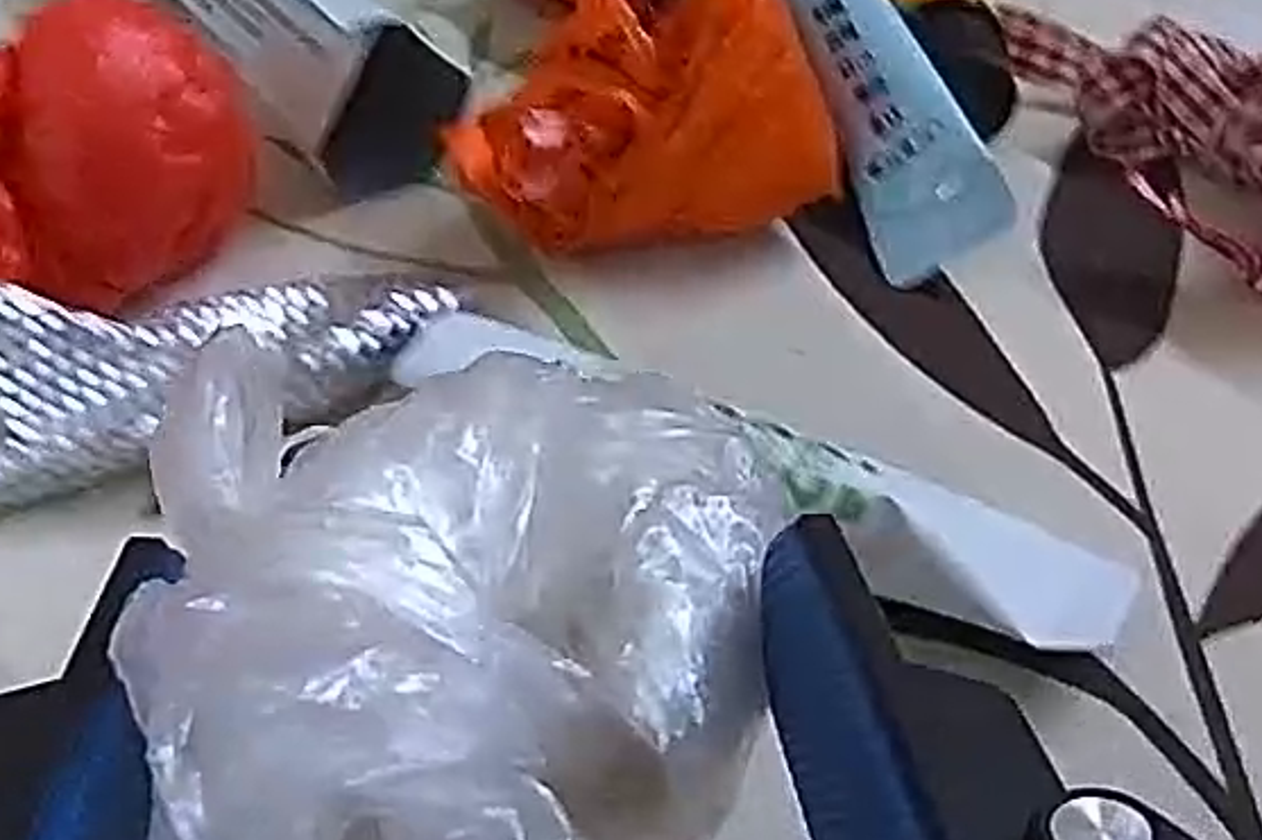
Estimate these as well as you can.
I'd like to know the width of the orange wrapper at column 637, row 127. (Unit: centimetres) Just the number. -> 3.6
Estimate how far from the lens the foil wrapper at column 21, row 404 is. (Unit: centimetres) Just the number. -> 16.7
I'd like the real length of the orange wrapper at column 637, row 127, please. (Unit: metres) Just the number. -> 0.053
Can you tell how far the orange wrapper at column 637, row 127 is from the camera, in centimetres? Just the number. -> 19.9
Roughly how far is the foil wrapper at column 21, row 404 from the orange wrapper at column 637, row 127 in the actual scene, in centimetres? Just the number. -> 9.4
